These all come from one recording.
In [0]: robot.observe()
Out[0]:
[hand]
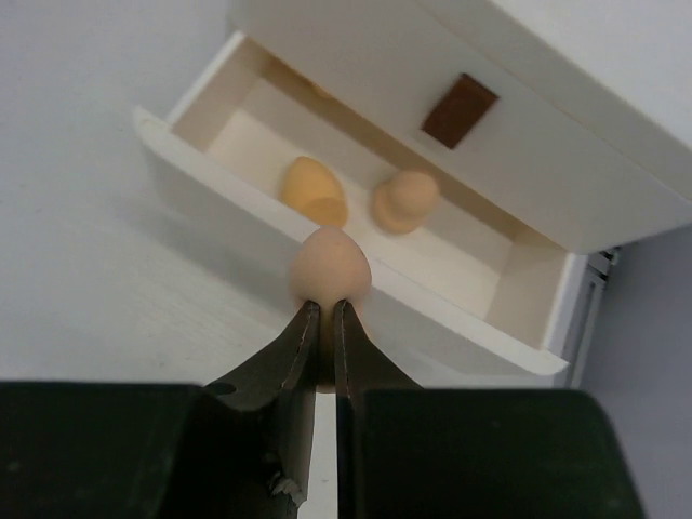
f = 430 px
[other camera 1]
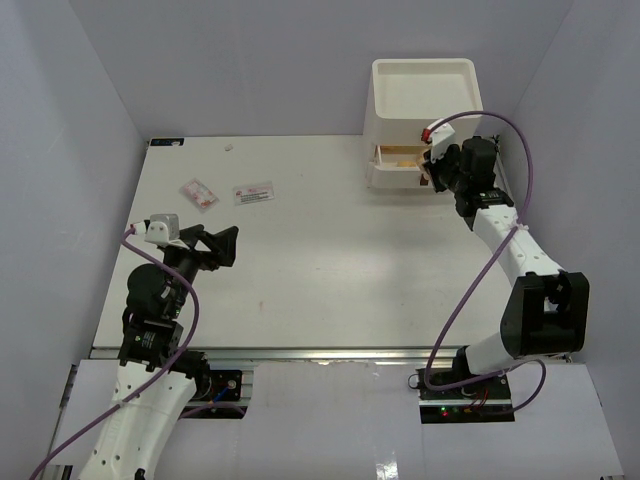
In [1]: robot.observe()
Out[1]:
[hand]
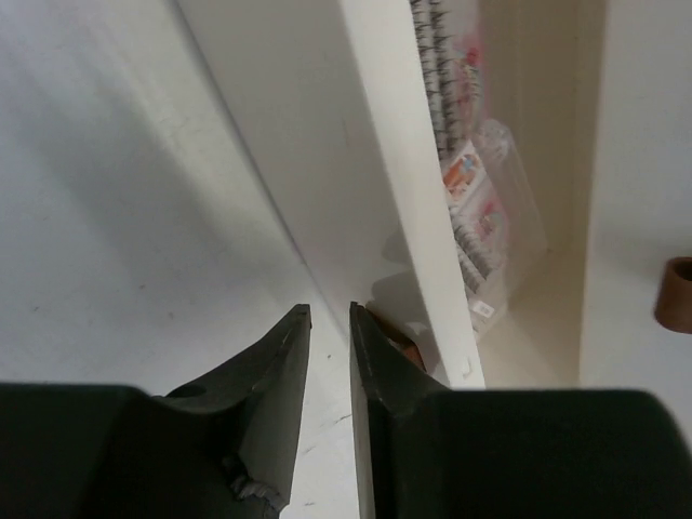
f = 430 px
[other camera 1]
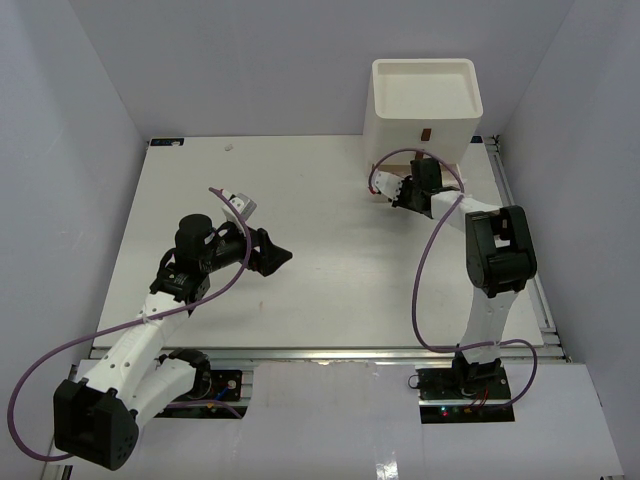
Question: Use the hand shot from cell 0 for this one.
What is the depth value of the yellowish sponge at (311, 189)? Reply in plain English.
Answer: Around 0.258 m.

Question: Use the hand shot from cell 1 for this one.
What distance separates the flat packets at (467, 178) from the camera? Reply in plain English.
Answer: Roughly 0.203 m from the viewpoint.

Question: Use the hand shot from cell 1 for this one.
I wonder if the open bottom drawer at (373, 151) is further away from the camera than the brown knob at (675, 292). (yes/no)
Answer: no

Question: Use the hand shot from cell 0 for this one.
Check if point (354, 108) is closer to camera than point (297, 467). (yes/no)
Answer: no

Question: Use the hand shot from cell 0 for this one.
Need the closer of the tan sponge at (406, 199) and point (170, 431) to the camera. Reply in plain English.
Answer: Point (170, 431) is nearer.

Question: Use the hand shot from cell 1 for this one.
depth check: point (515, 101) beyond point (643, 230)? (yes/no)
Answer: yes

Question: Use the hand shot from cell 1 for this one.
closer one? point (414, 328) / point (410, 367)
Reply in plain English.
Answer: Point (410, 367) is closer.

